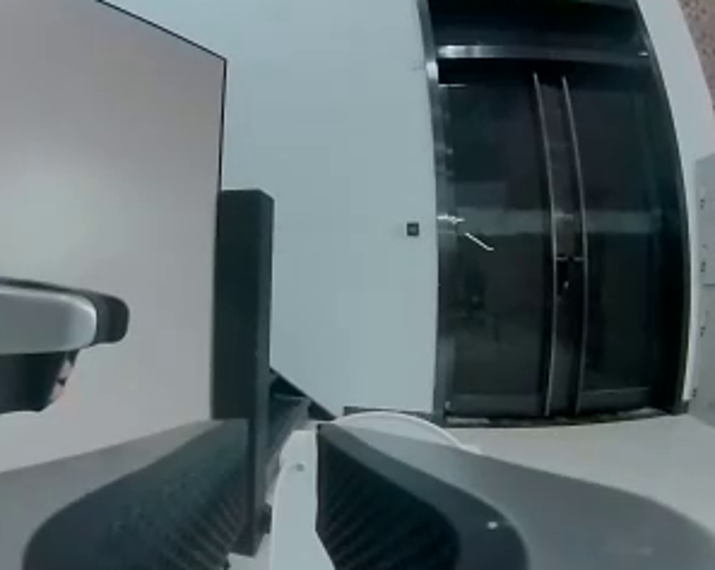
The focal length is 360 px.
Which is closer: the spot at (321, 186), the spot at (99, 56)? Use a full sentence.
Weighing the spot at (321, 186) against the spot at (99, 56) for camera distance, the nearer is the spot at (99, 56).

Which is closer: the spot at (10, 1), the spot at (526, 6)? Use a full sentence.
Weighing the spot at (10, 1) against the spot at (526, 6) for camera distance, the nearer is the spot at (10, 1).

Which is closer: the spot at (306, 155), the spot at (157, 301)? Use a full sentence.
Weighing the spot at (306, 155) against the spot at (157, 301) for camera distance, the nearer is the spot at (157, 301).

